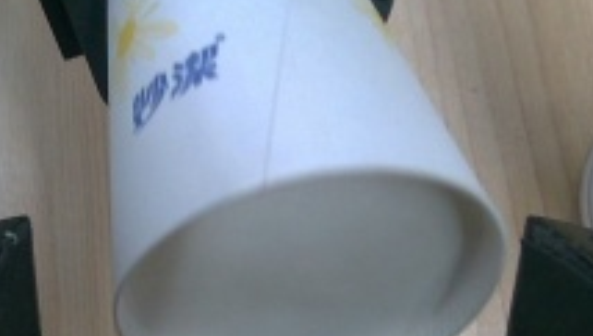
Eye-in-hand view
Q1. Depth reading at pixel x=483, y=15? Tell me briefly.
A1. Close to 0.226 meters.

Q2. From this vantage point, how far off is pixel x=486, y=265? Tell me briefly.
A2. Somewhere near 0.088 meters.

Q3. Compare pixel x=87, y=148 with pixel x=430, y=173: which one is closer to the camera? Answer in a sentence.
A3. Pretty sure it's pixel x=430, y=173.

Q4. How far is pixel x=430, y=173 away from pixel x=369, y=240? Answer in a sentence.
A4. The distance is about 0.021 meters.

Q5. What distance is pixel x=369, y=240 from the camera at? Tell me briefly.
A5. Estimated at 0.089 meters.

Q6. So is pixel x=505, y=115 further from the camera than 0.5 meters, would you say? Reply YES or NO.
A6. NO

